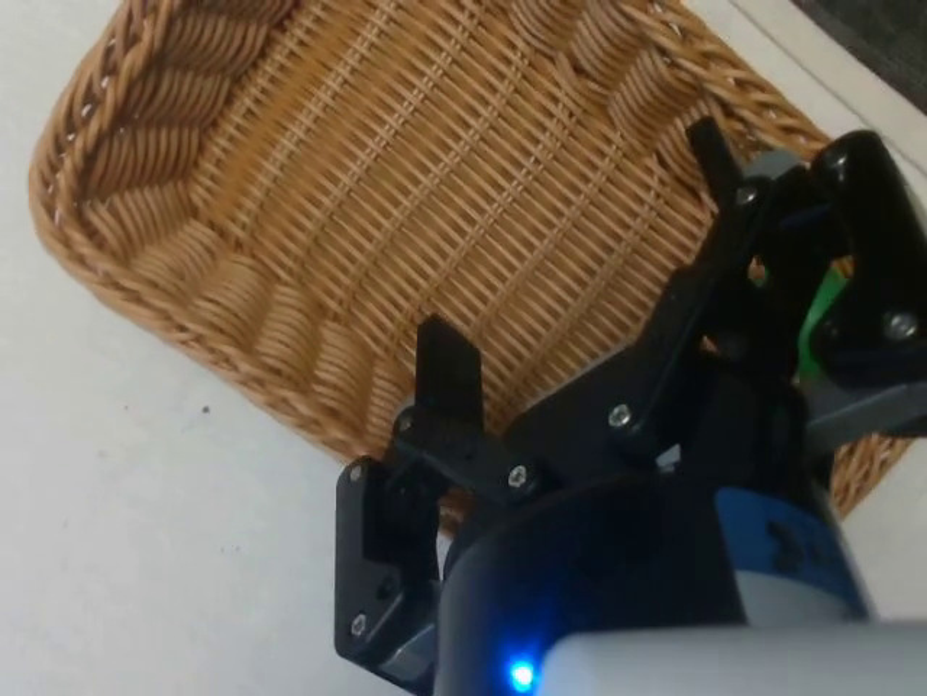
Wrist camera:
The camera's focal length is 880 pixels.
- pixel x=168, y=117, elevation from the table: 0.034m
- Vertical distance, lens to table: 0.360m
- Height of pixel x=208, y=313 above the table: 0.058m
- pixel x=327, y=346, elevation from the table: 0.030m
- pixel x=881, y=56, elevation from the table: 0.000m
